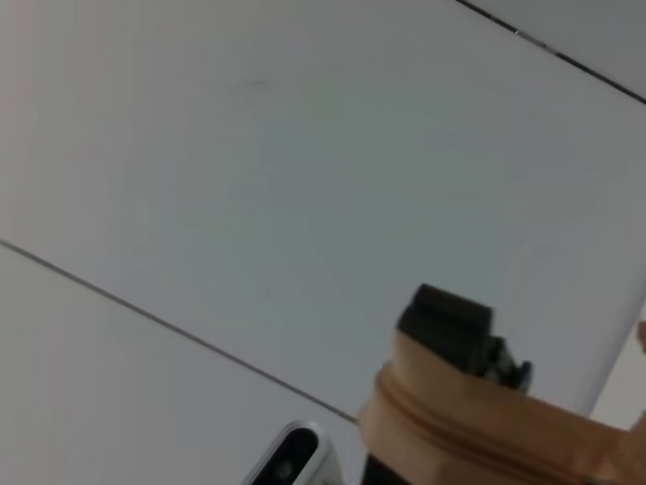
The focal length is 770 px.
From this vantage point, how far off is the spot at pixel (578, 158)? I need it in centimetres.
It's roughly 76.3 cm from the lens.
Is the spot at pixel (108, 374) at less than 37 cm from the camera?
No.
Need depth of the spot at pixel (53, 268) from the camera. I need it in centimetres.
It's roughly 73.4 cm from the lens.
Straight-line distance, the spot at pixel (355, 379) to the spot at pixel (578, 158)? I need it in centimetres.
Close to 30.9 cm.
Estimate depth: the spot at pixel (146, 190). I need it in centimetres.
Maybe 74.0 cm.
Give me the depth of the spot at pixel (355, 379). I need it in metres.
Its depth is about 0.744 m.
